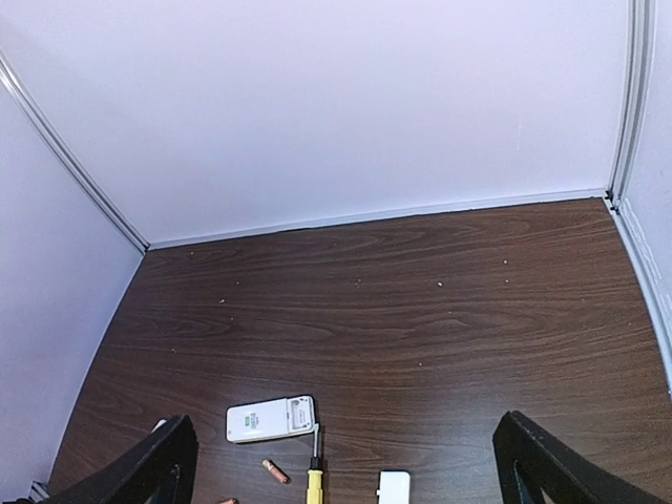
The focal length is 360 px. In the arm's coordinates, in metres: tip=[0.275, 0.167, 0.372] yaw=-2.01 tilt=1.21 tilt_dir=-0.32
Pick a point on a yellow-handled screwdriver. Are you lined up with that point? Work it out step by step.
Yellow-handled screwdriver: at (316, 477)
Spot straight below the gripper: (444, 499)
Error right in the image ≈ -0.156 m
Error up in the image ≈ 0.041 m
Image right, in the arm's axes = (cos(yaw), sin(yaw)) = (cos(-2.01), sin(-2.01)) = (-0.425, -0.905)
Image up, in the arm's axes = (-sin(yaw), cos(yaw)) = (0.905, -0.425)
Move = error right * image right + error up * image up = -0.156 * (-0.425, -0.905) + 0.041 * (0.905, -0.425) = (0.103, 0.124) m
Target = tip + move = (0.275, 0.167) + (0.103, 0.124) = (0.378, 0.291) m
Length of the move = sqrt(0.103^2 + 0.124^2) = 0.161 m
Lined up (within 0.02 m)? 0.161 >= 0.02, so no
